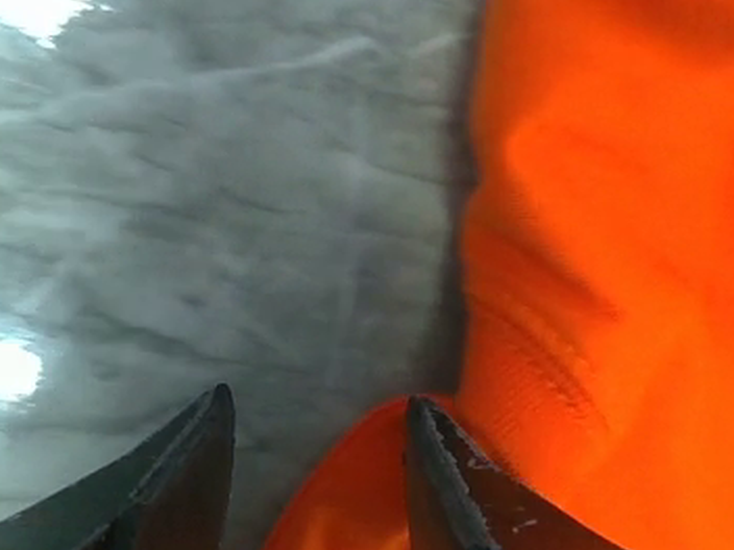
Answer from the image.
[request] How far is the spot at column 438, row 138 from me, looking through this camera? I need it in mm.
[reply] The camera is 150 millimetres from the spot at column 438, row 138.
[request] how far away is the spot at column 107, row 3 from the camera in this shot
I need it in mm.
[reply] Its depth is about 131 millimetres.
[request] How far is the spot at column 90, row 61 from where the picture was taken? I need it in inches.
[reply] It's roughly 5.2 inches from the lens.
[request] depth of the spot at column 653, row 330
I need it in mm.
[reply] It's roughly 152 millimetres from the lens.
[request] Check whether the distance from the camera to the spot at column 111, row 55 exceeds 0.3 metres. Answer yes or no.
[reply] No
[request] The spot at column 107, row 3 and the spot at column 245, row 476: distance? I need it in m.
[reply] 0.088 metres
